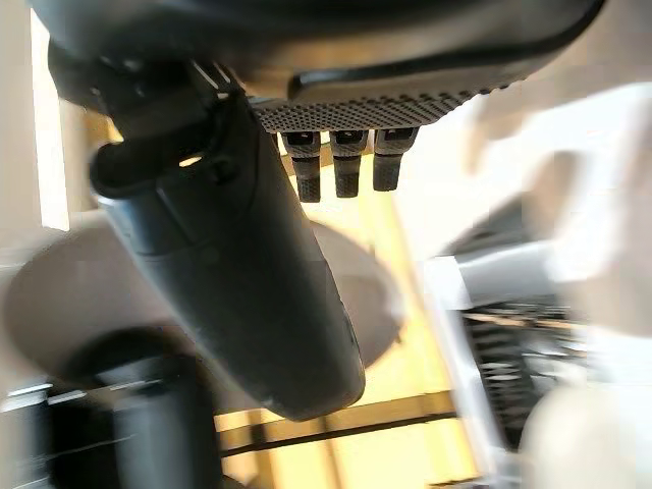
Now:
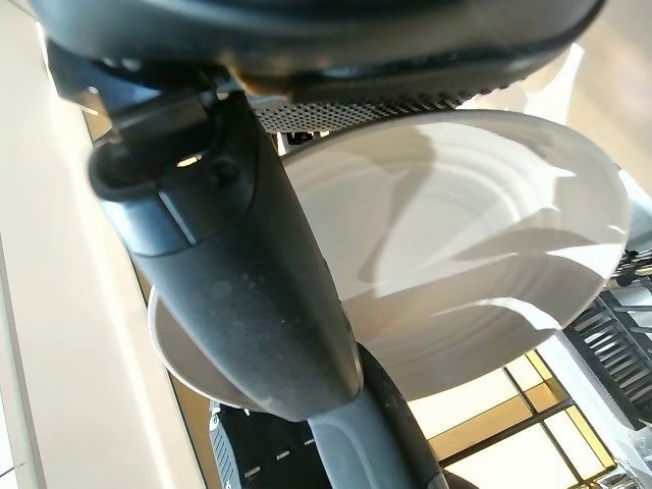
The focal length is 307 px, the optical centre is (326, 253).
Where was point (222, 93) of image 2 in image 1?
on the gripper
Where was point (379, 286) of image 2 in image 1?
hidden
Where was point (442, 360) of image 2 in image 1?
hidden
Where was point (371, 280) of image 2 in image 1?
hidden
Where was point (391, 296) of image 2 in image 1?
hidden
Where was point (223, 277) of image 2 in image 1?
on the gripper
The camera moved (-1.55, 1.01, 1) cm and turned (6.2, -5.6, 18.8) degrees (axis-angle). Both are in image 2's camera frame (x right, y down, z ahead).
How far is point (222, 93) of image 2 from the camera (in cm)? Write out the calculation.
In image 1: it moves with the camera, so can't triangulate
Depth ≈ 5.1 cm
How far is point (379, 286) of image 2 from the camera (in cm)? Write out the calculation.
In image 1: hidden, so can't triangulate
Depth ≈ 17.7 cm
